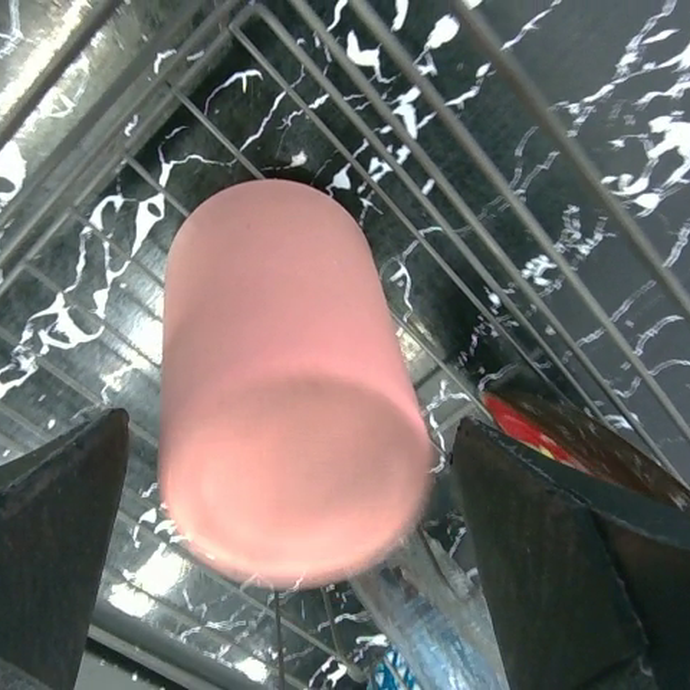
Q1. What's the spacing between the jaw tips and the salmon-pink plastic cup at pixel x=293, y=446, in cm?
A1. 3.4

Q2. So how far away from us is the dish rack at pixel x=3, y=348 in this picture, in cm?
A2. 26.3

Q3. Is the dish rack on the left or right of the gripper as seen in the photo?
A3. left

